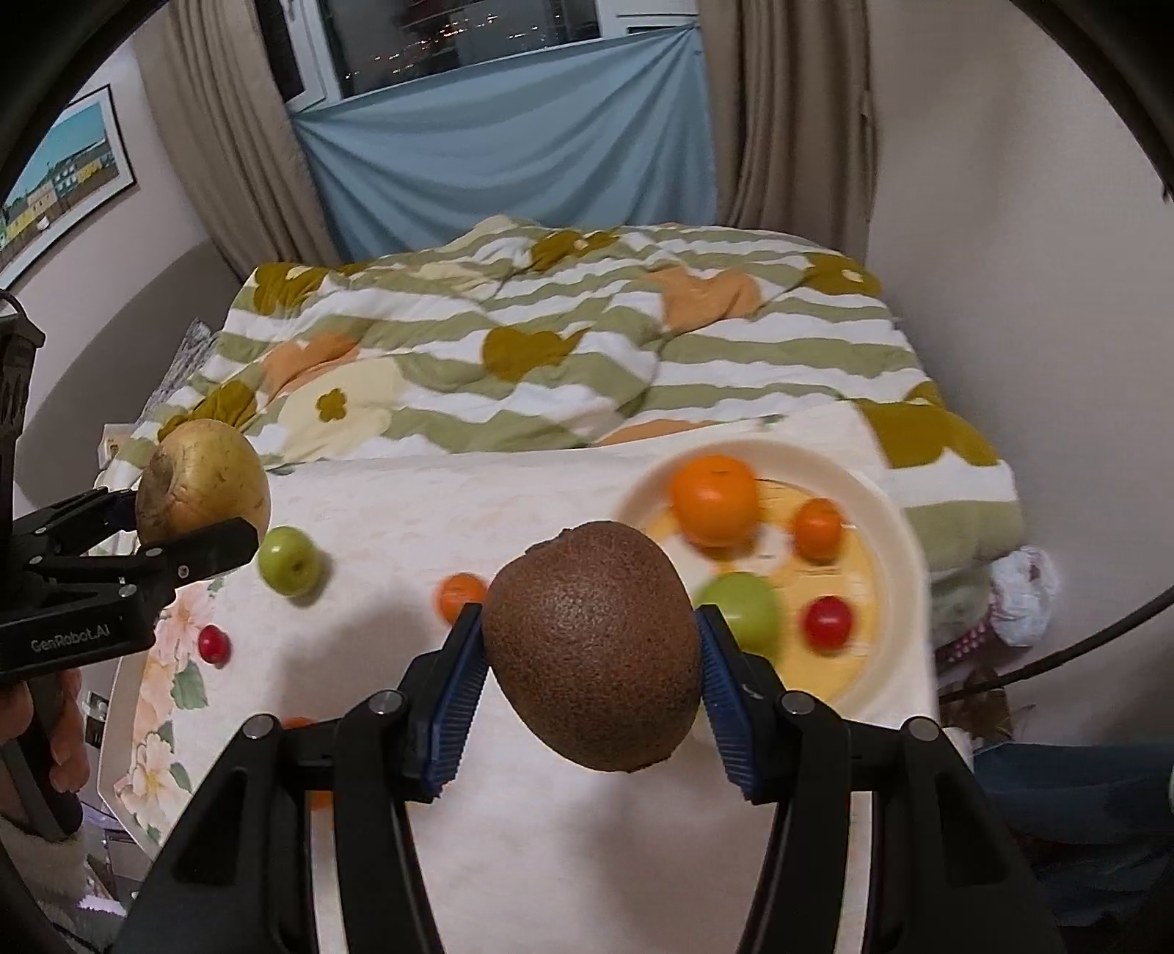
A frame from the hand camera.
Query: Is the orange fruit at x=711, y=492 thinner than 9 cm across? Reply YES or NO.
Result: YES
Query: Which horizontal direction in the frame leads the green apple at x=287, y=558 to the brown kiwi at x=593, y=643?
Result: right
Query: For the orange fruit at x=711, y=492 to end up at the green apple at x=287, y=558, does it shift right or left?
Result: left
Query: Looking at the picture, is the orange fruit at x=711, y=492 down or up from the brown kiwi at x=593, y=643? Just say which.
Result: up
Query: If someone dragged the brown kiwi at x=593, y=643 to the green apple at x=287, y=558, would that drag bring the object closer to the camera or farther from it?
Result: farther
